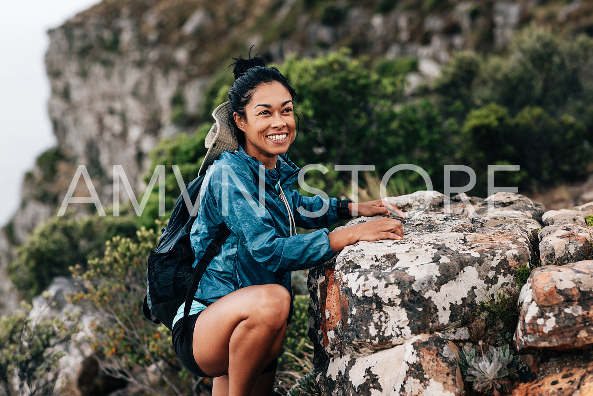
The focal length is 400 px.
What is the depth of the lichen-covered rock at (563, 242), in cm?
223.6
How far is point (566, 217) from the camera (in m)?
2.81
